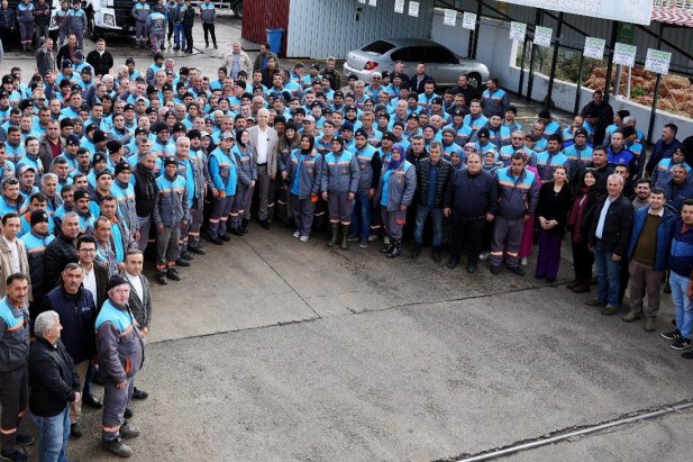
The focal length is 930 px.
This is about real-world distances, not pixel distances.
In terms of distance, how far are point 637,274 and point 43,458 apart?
6698mm

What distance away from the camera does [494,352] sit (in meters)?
9.75

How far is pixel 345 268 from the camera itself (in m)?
11.9

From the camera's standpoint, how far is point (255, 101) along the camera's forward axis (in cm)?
1366

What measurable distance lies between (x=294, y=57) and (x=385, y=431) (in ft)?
65.5

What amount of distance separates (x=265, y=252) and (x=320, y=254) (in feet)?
2.40

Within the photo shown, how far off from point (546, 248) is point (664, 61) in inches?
208

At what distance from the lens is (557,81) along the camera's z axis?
2231 centimetres

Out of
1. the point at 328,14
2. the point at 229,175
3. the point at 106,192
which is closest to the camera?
the point at 106,192

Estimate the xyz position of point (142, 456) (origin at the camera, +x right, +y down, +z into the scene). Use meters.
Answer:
(-1.65, 1.82, 7.47)

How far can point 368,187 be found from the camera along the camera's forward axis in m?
12.3

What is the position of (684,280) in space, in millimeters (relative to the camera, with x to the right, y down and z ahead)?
(3657, 535, 10123)

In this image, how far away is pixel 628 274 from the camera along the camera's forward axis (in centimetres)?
1101

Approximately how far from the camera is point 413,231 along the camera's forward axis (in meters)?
12.7

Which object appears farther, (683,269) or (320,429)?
(683,269)

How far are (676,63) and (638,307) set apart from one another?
10020 mm

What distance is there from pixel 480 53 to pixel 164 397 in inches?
720

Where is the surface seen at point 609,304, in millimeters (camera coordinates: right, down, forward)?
(3097, 860, 11010)

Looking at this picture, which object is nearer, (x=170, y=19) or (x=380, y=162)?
(x=380, y=162)

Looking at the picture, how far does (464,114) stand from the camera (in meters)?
15.0

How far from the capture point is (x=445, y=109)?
16.0 meters

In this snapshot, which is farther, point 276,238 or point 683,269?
point 276,238

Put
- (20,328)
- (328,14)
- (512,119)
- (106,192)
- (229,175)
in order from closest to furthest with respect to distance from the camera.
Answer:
1. (20,328)
2. (106,192)
3. (229,175)
4. (512,119)
5. (328,14)
